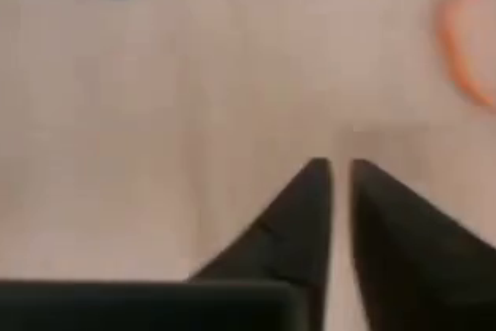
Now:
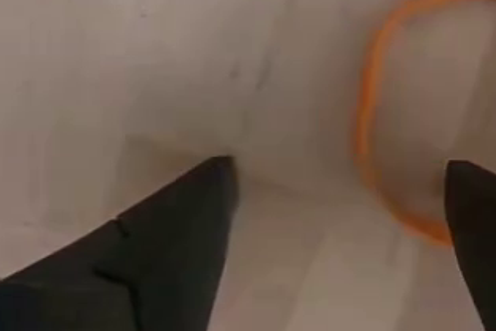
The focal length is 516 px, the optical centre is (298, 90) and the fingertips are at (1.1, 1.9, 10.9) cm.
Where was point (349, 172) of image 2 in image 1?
[461, 96]
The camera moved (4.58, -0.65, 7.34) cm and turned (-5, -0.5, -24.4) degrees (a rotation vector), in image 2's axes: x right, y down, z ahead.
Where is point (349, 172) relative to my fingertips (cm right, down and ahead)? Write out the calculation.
In image 1: (461, 96)
Lens distortion: small
Without the rotation = (461, 96) rotated by (5, 0.5, 24.4) degrees = (458, 120)
Disparity in x = 458 - 349 = 109 px
Pixels from centre = 458 - 298 = 160 px
Depth = (focal length × move right - pixels from centre × move ahead) / disparity = (516 × 4.58 - 160 × 7.34) / 109 = (2363.28 - 1174.4) / 109 = 1188.88 / 109 = 10.9 cm
Right of the camera = (x - centre x) × depth / focal length = (349 - 298) × 10.9 / 516 = 1.1 cm
Down from the camera = (y - centre y) × depth / focal length = (172 - 90) × 10.9 / 516 = 1.7 cm
From the fingertips = (right, down, depth) - fingertips = (1.1, 1.7, 10.9) - (1.1, 1.9, 10.9) = (0.0, -0.2, 0.0) cm
Is that point where the fingertips would close? yes
